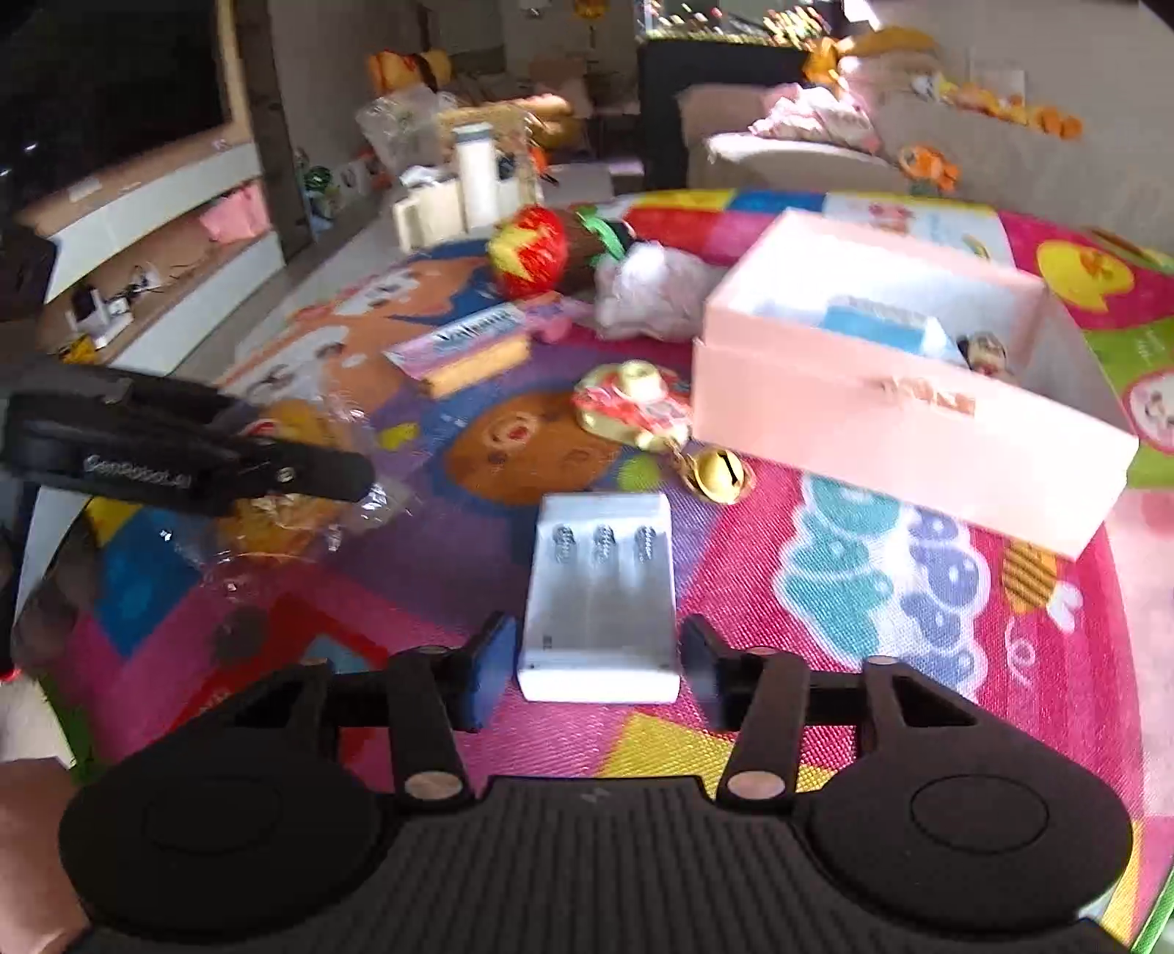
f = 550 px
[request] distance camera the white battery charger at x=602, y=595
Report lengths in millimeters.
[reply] 164 mm
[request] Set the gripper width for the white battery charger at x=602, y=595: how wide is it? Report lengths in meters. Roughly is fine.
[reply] 0.04 m
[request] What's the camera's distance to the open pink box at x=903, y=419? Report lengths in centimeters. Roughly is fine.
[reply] 19 cm
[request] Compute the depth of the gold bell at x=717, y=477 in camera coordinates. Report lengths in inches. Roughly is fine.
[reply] 8 in
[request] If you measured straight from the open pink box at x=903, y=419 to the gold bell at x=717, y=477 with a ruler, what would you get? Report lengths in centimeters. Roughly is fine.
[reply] 8 cm
